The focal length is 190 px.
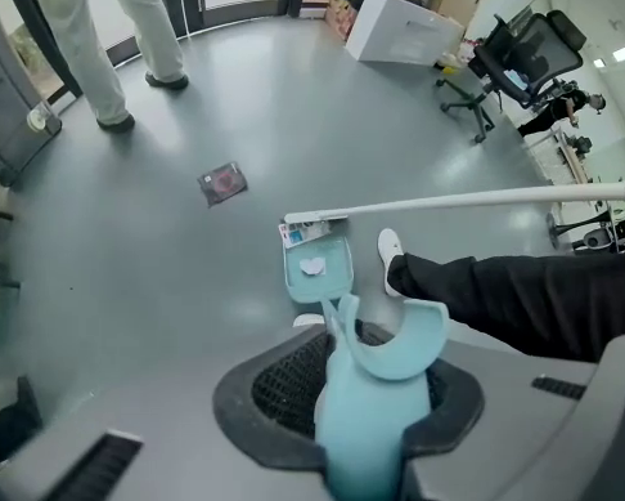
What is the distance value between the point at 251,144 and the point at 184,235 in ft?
1.540

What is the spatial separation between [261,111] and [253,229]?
60.5cm

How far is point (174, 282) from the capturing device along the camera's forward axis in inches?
26.31

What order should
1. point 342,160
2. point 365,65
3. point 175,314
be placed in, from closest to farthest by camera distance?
point 175,314 → point 342,160 → point 365,65

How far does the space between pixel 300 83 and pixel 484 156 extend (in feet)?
5.028

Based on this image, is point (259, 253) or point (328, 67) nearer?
point (259, 253)

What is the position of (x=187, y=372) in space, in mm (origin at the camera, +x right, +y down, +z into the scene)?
(-475, 454, 626)

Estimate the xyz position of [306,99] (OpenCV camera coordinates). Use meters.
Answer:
(-0.058, -0.807, 0.880)

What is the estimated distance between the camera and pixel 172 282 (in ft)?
2.190

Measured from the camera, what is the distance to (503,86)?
2.263 feet

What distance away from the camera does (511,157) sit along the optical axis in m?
1.237

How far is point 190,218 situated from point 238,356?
540 millimetres

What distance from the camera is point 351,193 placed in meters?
0.838

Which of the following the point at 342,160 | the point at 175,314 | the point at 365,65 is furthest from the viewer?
the point at 365,65

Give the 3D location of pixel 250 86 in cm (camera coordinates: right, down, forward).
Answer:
(-37.0, -85.8, 83.6)

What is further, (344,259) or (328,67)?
(328,67)

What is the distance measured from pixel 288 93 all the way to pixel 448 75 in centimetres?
192.8

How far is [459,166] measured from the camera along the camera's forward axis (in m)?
1.015

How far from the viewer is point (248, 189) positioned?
0.765 m

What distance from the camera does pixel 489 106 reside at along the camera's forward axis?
136.4 cm

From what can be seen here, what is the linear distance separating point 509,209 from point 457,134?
758 millimetres

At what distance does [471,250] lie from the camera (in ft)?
2.995

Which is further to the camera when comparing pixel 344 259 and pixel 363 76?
pixel 363 76
